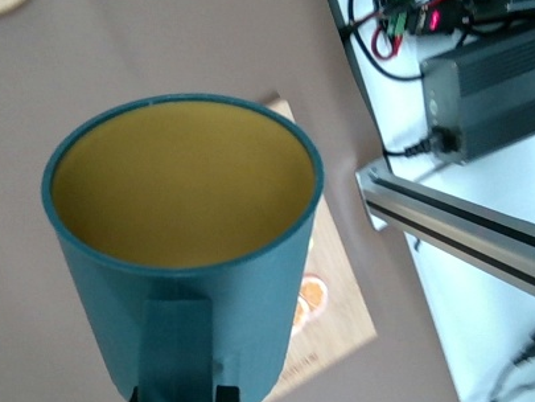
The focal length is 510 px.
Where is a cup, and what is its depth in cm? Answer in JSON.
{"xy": [181, 197], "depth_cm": 20.2}
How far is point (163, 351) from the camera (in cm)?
12.0
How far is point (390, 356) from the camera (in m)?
0.703
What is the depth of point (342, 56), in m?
0.537
